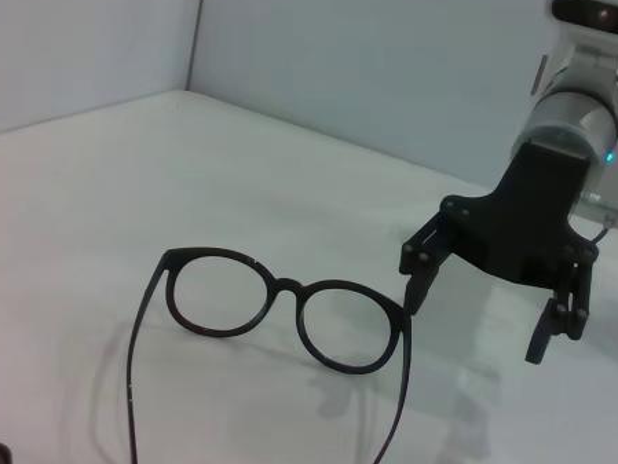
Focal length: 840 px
**Estimate the distance between the camera and the point at (109, 69). Answer in cm.**
roughly 83.7 centimeters

**How far would I have to move to get from the point at (333, 41) to the point at (380, 354) in a straight line? Answer in cm.**
roughly 49.6 centimeters

**How far does the point at (134, 320) lie from the point of view of this shot? Answer in cm.**
roughly 49.7 centimeters

**Taking depth into account, what's the distance between the point at (497, 292) and the point at (141, 362)? Answer in cm.**
roughly 31.1 centimeters

**How far does the point at (141, 362) lie from the point of view of this shot? Answer in cm.**
roughly 45.8 centimeters

